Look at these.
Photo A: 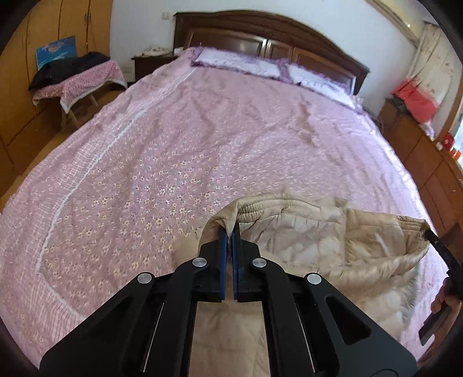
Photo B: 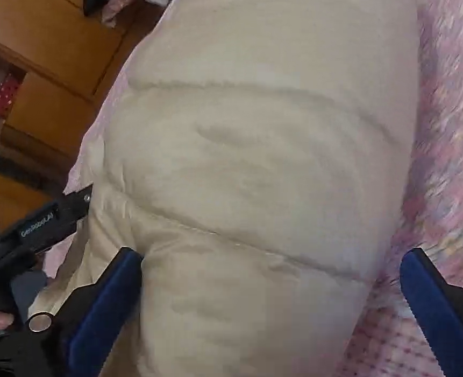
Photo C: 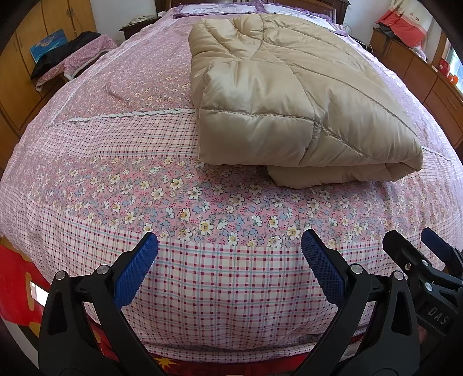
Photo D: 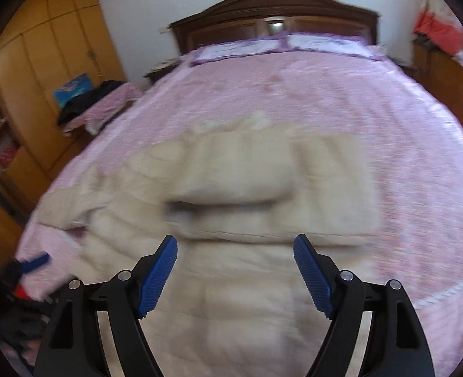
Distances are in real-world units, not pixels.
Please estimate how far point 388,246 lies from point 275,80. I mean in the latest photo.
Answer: Approx. 59.5 centimetres.
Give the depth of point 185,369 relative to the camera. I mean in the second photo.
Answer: Approx. 8.2 centimetres.
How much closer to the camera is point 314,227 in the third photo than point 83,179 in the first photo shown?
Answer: 15.0 centimetres.
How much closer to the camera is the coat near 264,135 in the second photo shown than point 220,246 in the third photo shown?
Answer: 3.5 centimetres.
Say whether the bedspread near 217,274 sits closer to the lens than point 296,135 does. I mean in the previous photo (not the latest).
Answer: No.
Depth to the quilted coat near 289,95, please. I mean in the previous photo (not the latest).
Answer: Approx. 9.0 centimetres.
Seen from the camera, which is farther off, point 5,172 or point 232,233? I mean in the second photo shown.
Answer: Point 5,172.
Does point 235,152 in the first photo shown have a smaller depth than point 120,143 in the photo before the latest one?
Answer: No.
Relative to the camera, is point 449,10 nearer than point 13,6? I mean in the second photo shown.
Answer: Yes.
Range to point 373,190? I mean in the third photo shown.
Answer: Approx. 15.5 centimetres.
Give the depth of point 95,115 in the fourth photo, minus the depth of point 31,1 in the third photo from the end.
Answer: -19.2 centimetres.
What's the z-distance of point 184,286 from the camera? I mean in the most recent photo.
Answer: Approx. 17.3 centimetres.
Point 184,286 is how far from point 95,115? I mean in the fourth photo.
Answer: Approx. 159.5 centimetres.
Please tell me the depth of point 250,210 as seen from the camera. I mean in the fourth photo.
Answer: Approx. 18.9 centimetres.
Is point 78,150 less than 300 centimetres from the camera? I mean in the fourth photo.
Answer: Yes.
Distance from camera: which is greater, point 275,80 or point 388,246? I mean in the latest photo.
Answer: Point 275,80.
